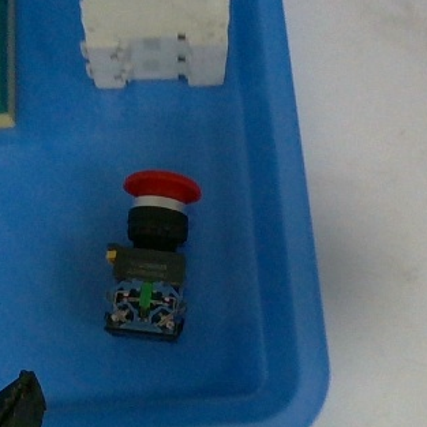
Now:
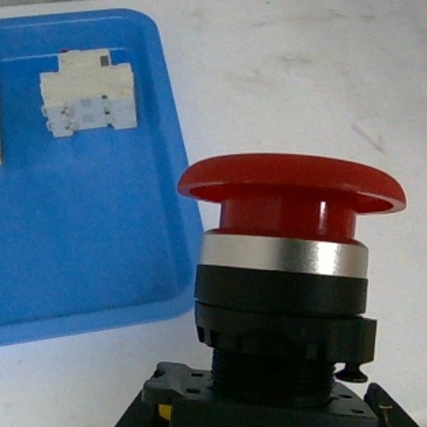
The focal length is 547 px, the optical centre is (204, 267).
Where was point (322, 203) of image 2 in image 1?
moved
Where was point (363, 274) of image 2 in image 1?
moved
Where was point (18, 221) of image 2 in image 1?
[34, 230]
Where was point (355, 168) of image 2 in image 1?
moved
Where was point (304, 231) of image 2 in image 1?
moved
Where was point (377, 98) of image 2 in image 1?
out of view
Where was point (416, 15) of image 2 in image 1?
out of view
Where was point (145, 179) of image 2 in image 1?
[230, 180]
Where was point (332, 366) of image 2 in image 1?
on the gripper
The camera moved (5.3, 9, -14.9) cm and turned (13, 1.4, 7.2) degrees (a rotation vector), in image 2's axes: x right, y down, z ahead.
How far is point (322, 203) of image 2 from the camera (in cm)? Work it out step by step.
In image 1: it moved, so can't triangulate
Depth by eye ≈ 8.3 cm
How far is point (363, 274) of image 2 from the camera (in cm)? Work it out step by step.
In image 1: it moved, so can't triangulate
Depth by eye ≈ 8.5 cm
